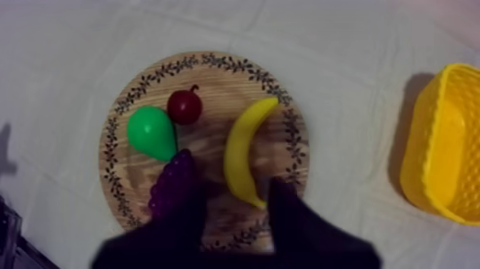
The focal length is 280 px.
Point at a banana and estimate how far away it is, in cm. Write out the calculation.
Pixel: (241, 181)
Endpoints: (242, 200), (254, 103)
Span in pixels = √((254 - 242)² + (200 - 103)²) = 98 px
Physical span ≈ 12.4 cm
Depth = focal length × physical span / span in pixels = 280 × 12.4 / 98 = 35.4 cm
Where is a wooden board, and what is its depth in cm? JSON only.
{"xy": [233, 82], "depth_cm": 38.9}
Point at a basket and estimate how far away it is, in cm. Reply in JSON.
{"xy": [441, 167], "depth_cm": 37.5}
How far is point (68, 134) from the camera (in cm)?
38.7
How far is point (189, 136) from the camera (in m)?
0.385
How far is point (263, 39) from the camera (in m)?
0.408
